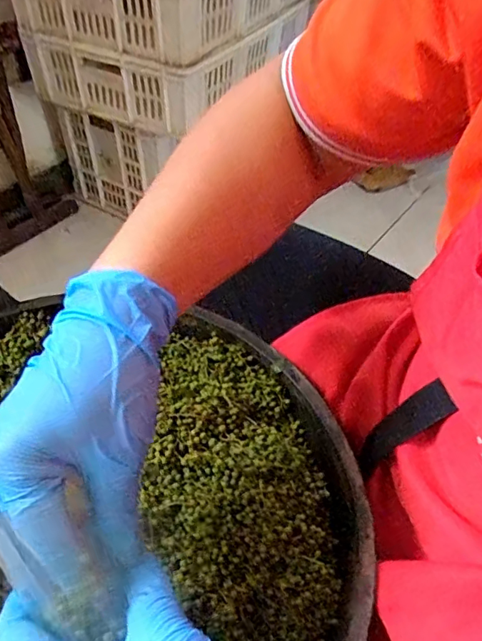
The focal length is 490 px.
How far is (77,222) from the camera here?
1.25 metres

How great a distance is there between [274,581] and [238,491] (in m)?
0.07

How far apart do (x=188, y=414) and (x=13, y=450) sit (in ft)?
0.67

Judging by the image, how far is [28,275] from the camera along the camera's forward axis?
119.7 centimetres

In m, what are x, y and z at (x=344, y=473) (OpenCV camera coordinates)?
(0.083, 0.125, 0.382)

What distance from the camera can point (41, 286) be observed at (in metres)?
1.22

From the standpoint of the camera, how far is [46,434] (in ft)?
0.66

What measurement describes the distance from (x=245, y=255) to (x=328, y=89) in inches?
4.02

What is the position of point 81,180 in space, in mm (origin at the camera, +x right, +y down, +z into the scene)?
(-416, -353, 1336)

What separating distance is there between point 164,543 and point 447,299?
0.26m

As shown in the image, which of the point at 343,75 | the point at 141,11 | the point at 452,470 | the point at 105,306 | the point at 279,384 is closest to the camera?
the point at 105,306

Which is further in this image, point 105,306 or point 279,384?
point 279,384

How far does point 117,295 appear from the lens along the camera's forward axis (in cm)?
23.1

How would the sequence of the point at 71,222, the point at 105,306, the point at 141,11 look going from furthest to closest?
the point at 71,222 > the point at 141,11 > the point at 105,306

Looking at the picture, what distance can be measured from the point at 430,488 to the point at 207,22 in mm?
886

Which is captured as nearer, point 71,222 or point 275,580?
point 275,580

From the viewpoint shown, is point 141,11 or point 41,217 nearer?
point 141,11

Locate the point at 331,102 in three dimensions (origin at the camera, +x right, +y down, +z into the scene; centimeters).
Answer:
(4.9, -11.5, 28.6)

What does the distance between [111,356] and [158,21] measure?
0.84 metres

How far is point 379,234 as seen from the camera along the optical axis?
123.5 cm

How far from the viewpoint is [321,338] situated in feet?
1.44

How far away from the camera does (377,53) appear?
0.27 m

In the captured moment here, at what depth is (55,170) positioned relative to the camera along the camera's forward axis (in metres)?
1.34
